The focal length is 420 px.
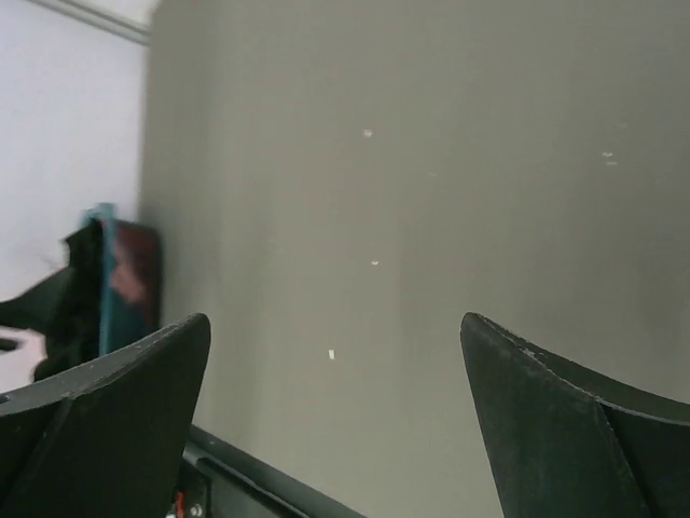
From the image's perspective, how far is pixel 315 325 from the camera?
0.373 meters

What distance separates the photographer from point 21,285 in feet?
2.358

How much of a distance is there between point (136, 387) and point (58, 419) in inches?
1.03

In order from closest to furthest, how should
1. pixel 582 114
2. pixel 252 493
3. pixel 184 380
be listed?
1. pixel 184 380
2. pixel 582 114
3. pixel 252 493

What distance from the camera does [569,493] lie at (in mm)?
80

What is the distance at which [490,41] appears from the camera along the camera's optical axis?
0.264 metres

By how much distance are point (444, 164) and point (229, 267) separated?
0.300 metres

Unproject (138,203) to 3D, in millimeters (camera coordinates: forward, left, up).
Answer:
(755, 371, 106)

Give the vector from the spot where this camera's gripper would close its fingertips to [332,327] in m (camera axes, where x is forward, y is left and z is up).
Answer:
(0.208, 0.007, -0.034)

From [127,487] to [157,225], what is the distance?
2.118 feet

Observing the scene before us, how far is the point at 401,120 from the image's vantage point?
0.314 metres

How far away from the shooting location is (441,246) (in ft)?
0.927

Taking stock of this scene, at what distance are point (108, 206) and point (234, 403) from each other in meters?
0.372

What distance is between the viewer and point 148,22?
0.788m

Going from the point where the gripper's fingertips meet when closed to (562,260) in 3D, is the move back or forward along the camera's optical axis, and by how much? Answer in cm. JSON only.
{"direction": "forward", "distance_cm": 7.7}

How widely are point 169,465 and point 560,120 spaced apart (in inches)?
9.56

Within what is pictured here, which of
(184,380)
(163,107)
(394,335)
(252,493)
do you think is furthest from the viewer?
(163,107)

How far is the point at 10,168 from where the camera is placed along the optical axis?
710mm

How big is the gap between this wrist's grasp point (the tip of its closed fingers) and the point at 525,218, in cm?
14.9

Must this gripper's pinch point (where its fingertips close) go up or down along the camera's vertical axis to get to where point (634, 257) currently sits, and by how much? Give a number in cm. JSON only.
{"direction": "up", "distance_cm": 2.3}

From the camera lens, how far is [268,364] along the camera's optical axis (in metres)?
0.423

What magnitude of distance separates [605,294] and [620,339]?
23 mm

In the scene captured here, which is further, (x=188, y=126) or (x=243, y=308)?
(x=188, y=126)

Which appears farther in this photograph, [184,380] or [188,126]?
[188,126]

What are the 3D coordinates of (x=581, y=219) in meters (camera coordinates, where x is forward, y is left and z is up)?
(0.220, -0.124, 0.023)

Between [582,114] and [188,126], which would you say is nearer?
[582,114]

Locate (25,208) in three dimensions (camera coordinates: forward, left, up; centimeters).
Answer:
(72.3, 55.3, 9.3)
